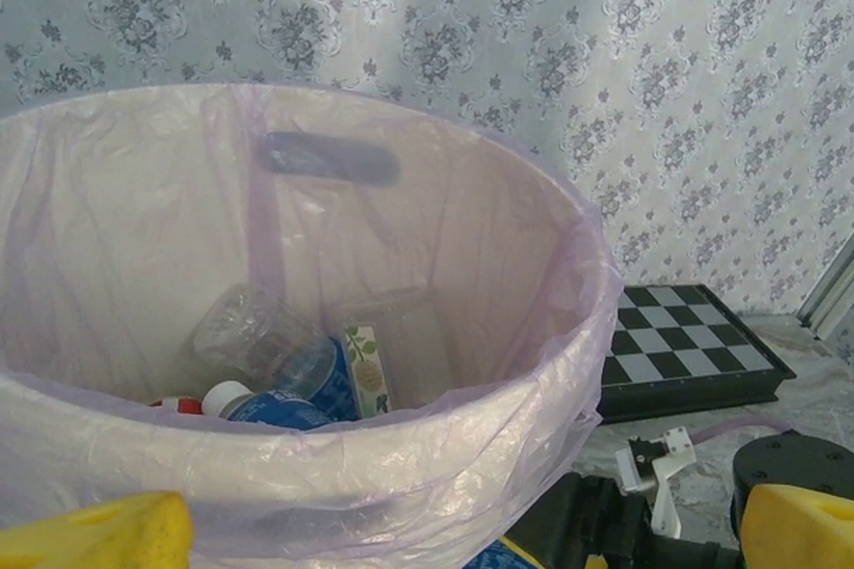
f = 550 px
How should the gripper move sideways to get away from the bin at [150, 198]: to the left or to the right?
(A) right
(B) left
A
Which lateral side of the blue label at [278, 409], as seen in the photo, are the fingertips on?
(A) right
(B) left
A
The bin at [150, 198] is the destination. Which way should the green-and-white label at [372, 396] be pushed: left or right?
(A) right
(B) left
B
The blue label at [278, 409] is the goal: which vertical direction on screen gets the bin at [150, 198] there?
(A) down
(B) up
A
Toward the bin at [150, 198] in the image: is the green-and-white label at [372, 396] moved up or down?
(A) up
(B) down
A
